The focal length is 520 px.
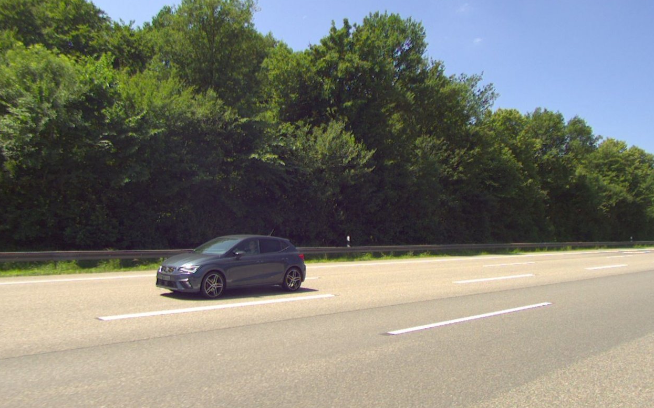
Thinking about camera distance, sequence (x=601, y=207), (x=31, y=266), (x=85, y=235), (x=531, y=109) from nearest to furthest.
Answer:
1. (x=31, y=266)
2. (x=85, y=235)
3. (x=531, y=109)
4. (x=601, y=207)

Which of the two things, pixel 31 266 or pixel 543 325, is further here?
pixel 31 266

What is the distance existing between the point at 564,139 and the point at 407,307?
61.5 metres

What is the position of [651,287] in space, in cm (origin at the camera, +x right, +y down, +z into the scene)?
(935, 237, 1642)

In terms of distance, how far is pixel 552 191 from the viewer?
64.9 metres

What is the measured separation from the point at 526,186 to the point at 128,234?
141 ft

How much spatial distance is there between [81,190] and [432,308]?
19184 millimetres

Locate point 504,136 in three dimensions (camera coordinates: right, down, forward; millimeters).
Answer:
(17317, -6400, 54781)

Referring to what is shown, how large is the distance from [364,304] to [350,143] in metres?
24.4

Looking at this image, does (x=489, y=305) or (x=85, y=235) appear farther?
(x=85, y=235)

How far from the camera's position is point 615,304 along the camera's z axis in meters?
12.3

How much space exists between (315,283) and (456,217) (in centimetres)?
3507

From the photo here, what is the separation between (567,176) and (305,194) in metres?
40.8

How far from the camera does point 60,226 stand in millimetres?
23023

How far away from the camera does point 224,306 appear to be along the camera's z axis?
10195mm

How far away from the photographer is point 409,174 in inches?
1657

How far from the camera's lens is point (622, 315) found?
10.5 m

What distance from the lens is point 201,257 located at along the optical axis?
40.2 ft

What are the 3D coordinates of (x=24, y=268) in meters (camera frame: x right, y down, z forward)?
(-12.04, 2.45, 19.42)

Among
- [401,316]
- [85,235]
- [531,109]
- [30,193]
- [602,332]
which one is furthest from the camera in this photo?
[531,109]

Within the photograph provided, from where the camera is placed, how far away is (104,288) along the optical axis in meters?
12.9

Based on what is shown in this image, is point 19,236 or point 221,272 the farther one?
point 19,236

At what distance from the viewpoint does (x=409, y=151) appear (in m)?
44.4
